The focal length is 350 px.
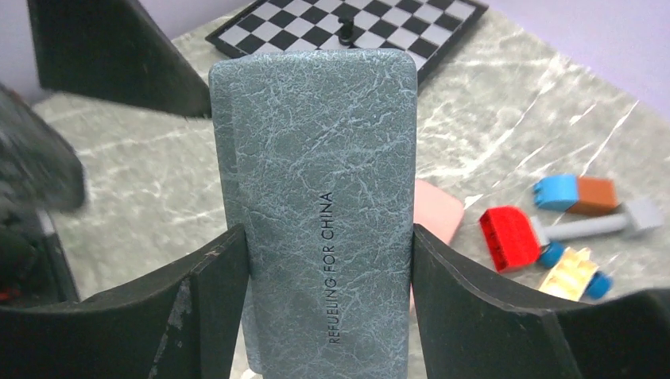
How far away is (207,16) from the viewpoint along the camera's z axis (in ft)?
1.99

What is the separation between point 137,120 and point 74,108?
0.11m

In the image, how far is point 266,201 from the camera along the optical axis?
0.421 feet

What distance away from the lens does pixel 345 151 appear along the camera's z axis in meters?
0.12

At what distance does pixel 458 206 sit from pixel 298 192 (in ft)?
0.93

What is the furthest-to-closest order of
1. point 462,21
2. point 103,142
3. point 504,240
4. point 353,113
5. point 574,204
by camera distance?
point 462,21 > point 103,142 > point 574,204 > point 504,240 > point 353,113

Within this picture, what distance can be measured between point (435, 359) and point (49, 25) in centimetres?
19.4

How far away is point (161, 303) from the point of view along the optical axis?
74 millimetres

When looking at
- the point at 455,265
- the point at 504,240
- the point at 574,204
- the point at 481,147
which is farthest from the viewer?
the point at 481,147

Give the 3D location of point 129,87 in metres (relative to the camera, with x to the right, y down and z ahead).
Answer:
(-0.091, -0.045, 0.153)

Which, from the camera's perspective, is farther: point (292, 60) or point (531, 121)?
point (531, 121)

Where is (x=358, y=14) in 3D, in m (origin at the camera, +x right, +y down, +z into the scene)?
(0.038, -0.275, 0.539)

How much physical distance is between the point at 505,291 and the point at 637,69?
1.770 ft

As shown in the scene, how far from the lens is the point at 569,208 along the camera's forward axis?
0.38 m

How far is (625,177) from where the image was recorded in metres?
0.41

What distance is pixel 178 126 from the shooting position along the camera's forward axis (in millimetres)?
481

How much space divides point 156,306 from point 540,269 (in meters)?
0.39

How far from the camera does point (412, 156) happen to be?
0.392ft

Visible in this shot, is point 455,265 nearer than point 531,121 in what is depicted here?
Yes

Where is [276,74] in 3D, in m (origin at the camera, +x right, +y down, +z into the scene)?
(-0.020, -0.039, 0.116)

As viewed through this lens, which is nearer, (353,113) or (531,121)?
(353,113)

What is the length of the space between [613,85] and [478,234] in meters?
0.32

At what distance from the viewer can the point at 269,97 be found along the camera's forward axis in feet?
0.39
